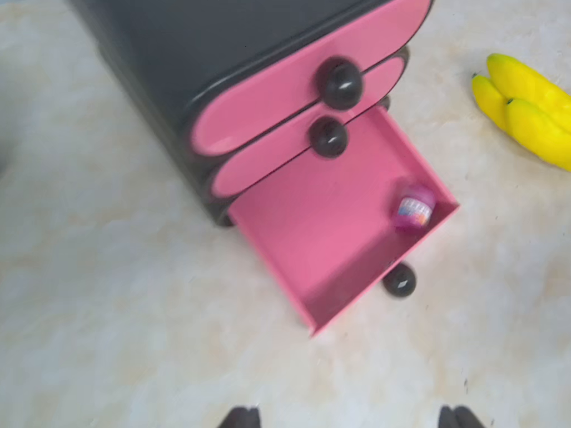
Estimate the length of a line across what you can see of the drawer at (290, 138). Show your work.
Real span ≈ 16.7 cm
Edges: (211, 190), (405, 63)
Span in pixels = √((405 − 211)² + (190 − 63)²) = 232 px
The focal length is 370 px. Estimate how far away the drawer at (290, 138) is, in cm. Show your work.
Depth = focal length × real span / span in pixels = 370 × 16.7 / 232 = 26.6 cm
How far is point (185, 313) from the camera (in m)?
0.302
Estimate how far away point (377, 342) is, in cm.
32.0
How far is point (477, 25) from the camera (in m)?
0.461
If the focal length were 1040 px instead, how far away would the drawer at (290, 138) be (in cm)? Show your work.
Depth = focal length × real span / span in pixels = 1040 × 16.7 / 232 = 74.9 cm
